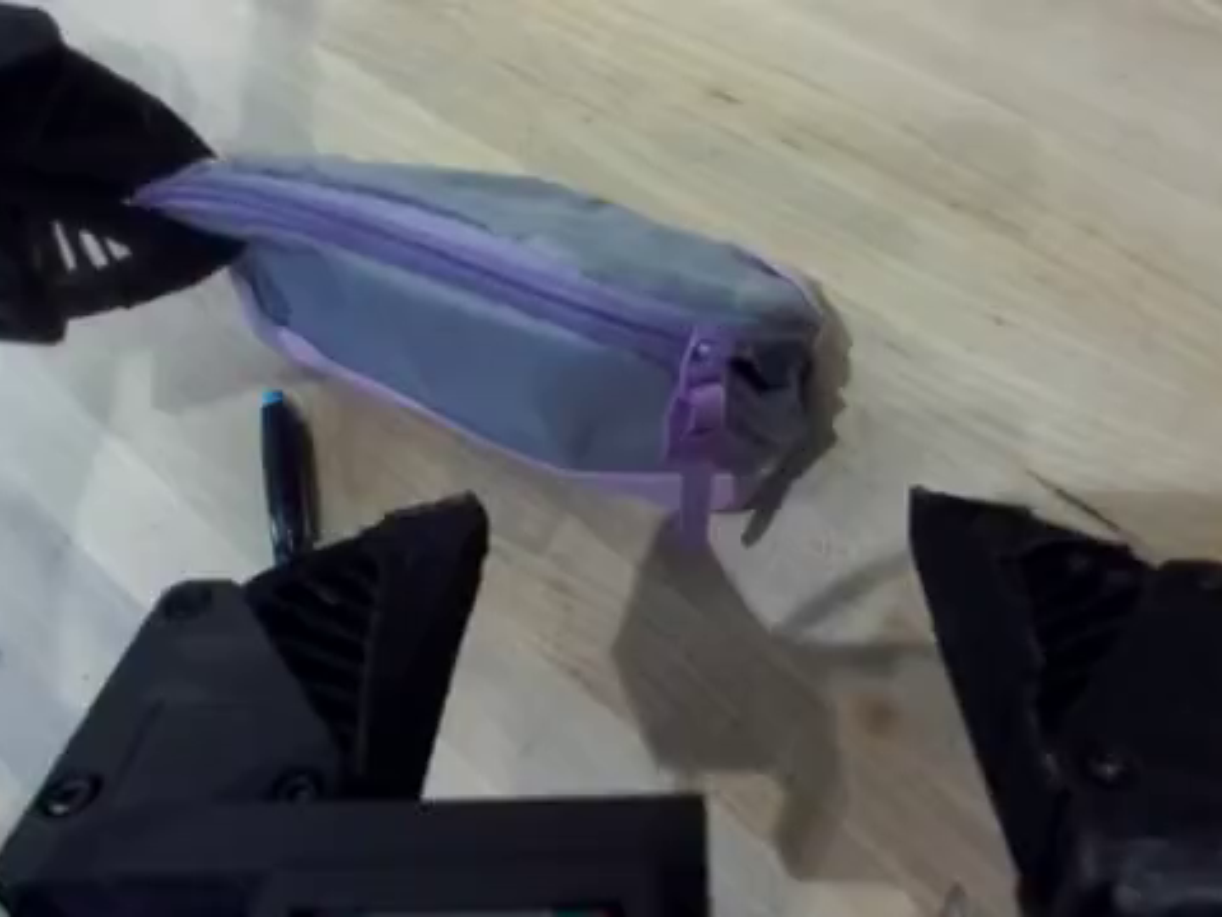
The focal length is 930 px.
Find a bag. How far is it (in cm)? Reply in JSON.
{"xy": [591, 334], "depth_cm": 21.9}
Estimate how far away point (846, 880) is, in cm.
27.5
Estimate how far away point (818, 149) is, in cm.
30.4
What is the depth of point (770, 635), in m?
0.291
